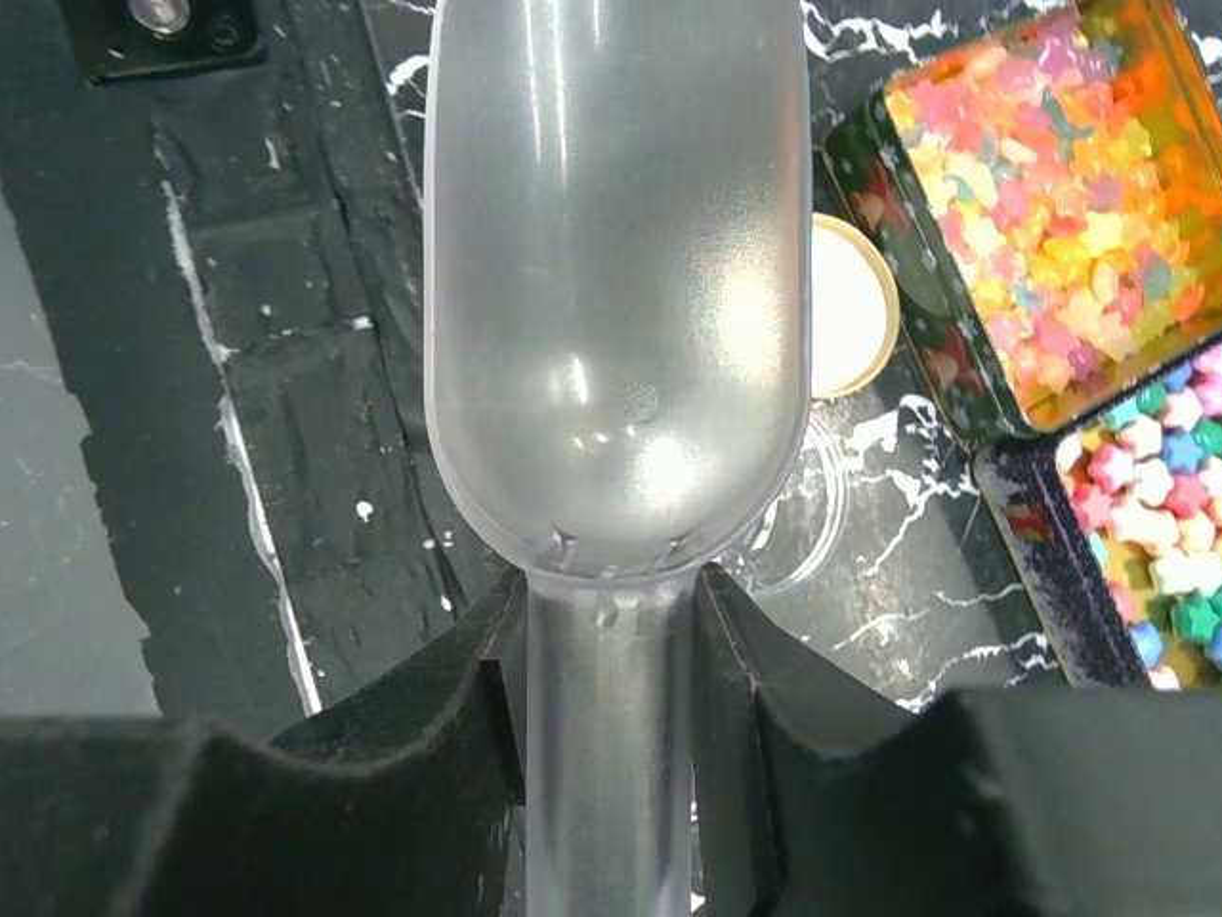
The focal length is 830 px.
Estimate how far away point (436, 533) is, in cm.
35.3
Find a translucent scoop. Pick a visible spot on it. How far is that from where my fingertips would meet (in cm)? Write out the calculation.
Where the fingertips would meet: pixel (615, 573), depth ≈ 14.9 cm
Translucent scoop: pixel (615, 182), depth ≈ 12.2 cm
Forward = object depth − fingertip depth = 12.2 − 14.9 = -2.7 cm
Right of the fingertips ≈ 0.0 cm
Down from the fingertips ≈ -6.1 cm
Total distance = √(forward² + right² + down²) = √((-2.7)² + 0.0² + (-6.1)²) = 6.7 cm
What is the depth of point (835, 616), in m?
0.392
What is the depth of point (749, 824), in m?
0.068
